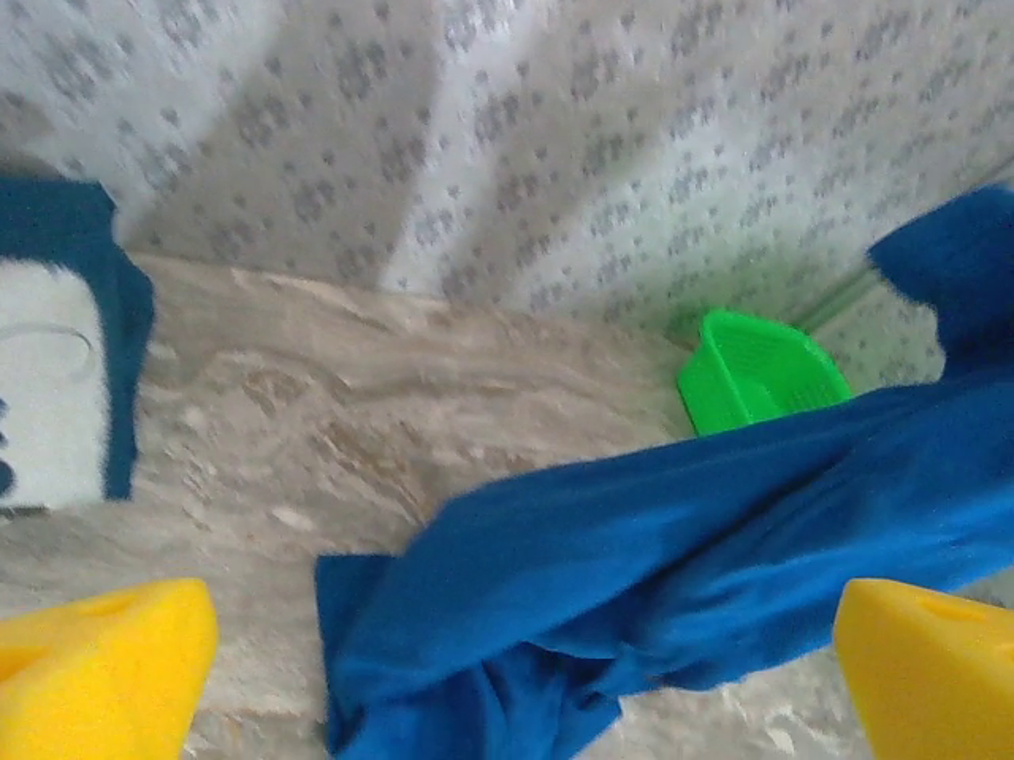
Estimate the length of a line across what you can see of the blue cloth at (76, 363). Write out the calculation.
Physical span ≈ 19.2 cm
Edge pixels: (76, 182), (76, 499)
Span in the image = 499 - 182 = 317 px
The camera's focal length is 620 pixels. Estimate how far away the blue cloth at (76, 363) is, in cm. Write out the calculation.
Distance from the camera = focal length × physical span / span in the image = 620 × 19.2 / 317 = 37.6 cm
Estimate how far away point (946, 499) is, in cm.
21.8
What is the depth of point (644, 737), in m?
0.523
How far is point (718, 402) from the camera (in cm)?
73.9
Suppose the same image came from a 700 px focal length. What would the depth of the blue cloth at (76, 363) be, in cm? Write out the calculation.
Distance from the camera = focal length × physical span / span in the image = 700 × 19.2 / 317 = 42.4 cm
